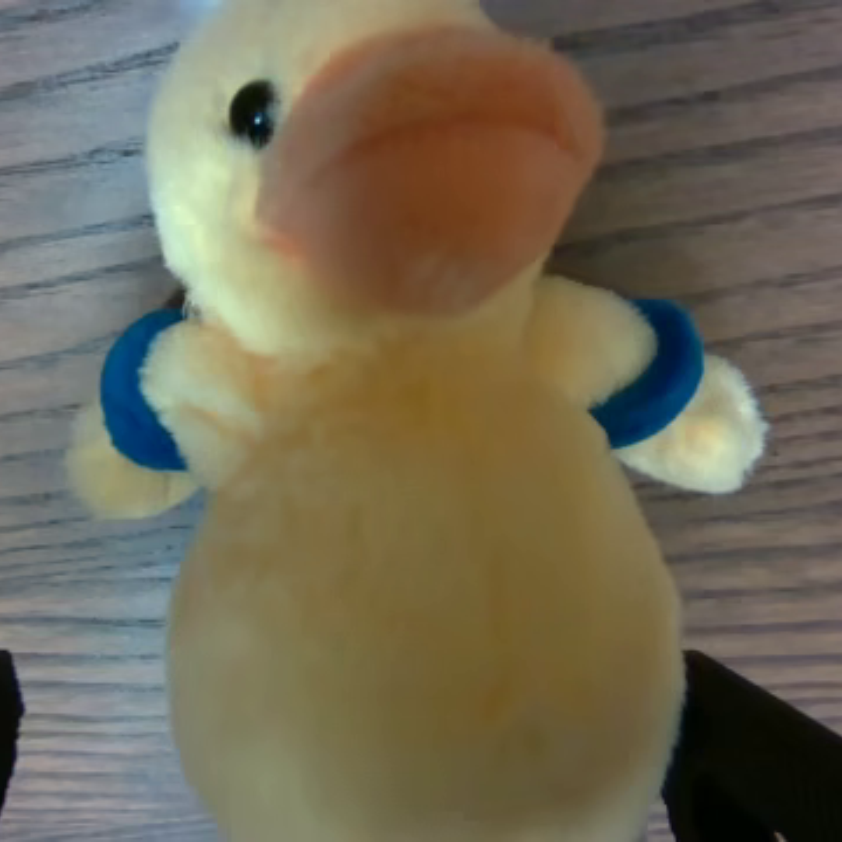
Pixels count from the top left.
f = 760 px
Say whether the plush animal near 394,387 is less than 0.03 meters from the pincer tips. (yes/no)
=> No
